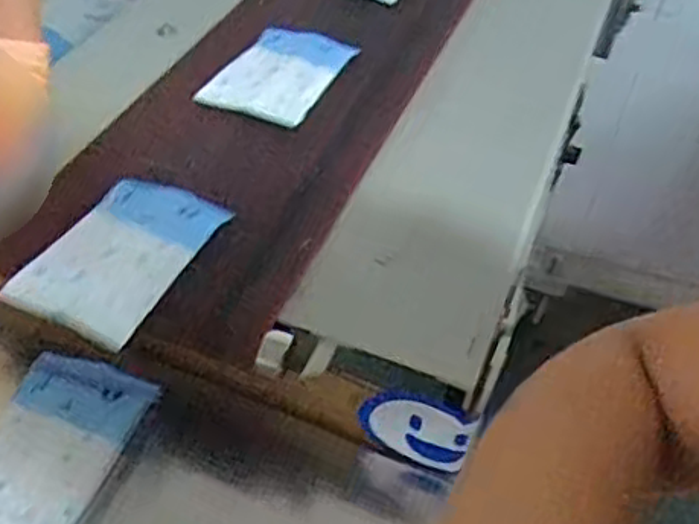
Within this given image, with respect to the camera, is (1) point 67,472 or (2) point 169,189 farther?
(2) point 169,189

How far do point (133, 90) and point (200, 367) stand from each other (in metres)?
0.759

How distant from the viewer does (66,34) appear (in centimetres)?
120.7

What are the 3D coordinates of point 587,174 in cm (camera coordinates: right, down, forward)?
(41.8, -15.6, 153.6)

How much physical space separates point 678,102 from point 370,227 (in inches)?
38.75

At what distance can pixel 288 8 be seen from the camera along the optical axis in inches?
41.56

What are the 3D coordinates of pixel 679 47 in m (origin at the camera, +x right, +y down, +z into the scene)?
(0.498, -0.325, 1.314)

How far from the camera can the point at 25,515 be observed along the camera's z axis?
475mm

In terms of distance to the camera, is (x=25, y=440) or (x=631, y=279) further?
(x=631, y=279)

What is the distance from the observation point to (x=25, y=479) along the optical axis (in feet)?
1.598

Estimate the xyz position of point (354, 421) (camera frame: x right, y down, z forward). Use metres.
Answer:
(0.002, 0.104, 0.561)

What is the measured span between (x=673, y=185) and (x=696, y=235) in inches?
5.51

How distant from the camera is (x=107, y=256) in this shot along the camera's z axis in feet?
1.689

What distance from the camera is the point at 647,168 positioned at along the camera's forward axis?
153.9 cm

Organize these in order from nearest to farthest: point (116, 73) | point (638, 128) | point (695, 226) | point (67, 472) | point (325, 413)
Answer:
point (67, 472)
point (325, 413)
point (116, 73)
point (638, 128)
point (695, 226)

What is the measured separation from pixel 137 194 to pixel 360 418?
214 mm

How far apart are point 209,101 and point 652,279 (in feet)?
4.249

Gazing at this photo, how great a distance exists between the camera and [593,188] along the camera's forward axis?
61.84 inches

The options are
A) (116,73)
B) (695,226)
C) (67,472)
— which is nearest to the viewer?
(67,472)

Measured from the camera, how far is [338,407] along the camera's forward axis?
22.06 inches

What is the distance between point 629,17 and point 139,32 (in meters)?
0.721

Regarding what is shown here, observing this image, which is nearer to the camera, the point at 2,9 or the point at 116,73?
the point at 2,9

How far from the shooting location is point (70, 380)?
54.6 cm
